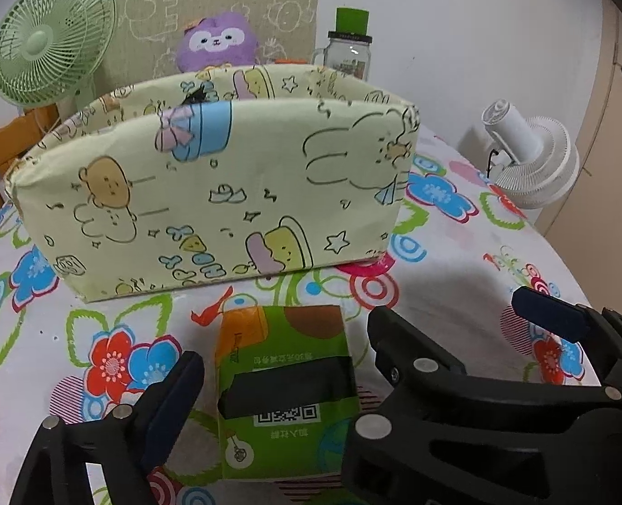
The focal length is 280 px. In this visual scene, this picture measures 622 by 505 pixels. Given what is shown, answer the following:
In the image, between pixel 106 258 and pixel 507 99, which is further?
pixel 507 99

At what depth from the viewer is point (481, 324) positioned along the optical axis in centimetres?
14.8

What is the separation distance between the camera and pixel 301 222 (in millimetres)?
133

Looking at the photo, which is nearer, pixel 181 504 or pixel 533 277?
pixel 181 504

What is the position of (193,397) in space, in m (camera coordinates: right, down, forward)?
(-0.044, 0.054, 0.088)

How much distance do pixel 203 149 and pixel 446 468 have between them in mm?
116

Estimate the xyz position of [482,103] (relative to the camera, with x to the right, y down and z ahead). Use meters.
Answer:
(0.483, -0.433, 0.596)

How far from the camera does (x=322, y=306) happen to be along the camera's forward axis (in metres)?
0.122

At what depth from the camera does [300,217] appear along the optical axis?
5.15 inches

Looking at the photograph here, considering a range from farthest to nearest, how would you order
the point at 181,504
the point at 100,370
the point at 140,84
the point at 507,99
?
1. the point at 507,99
2. the point at 140,84
3. the point at 100,370
4. the point at 181,504

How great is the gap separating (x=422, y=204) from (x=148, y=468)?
0.254m

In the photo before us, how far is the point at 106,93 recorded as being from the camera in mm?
392

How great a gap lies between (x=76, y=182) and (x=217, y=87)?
0.531ft

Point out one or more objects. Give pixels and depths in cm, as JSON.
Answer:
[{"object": "pale yellow cartoon-print fabric box", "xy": [216, 197], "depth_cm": 10.9}]

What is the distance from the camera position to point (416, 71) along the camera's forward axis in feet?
1.716

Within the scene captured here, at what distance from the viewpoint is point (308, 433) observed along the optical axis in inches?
3.17

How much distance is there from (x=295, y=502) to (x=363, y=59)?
20.50 inches

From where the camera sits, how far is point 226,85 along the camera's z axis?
0.197 m
